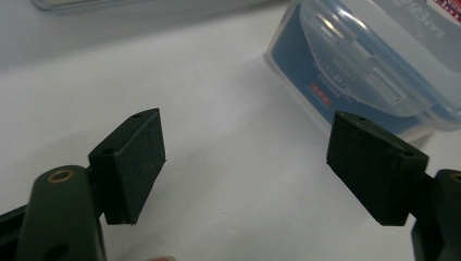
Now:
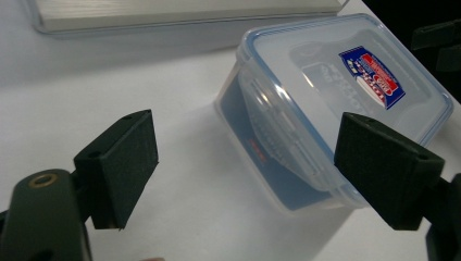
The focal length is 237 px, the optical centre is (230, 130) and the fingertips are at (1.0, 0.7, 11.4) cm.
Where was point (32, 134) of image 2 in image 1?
[40, 114]
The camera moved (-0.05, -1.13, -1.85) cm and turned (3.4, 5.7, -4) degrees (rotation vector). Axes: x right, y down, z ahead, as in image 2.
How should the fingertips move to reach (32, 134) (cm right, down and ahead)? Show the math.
In image 1: (40, 114)
Lens distortion: small
Corrected for the turn = (40, 114) rotated by (-3.4, -5.7, 4) degrees = (0, 112)
Shift in x = 0 − 32 = -32 px
Pixels from centre = 0 − 230 = -230 px
Depth = (focal length × move right − pixels from centre × move ahead) ÷ shift = (237 × (-0.05) − (-230) × (-1.85)) ÷ (-32) = (-11.85 − 425.5) ÷ (-32) = -437.35 ÷ (-32) = 13.7 cm
Right of the camera ≈ -11.6 cm
Down from the camera ≈ 0.2 cm
Offset = (right, down, depth) − fingertips = (-11.6, 0.2, 13.7) − (1.0, 0.7, 11.4) = (-12.6, -0.5, 2.3) cm
Is that point where the fingertips would close? no
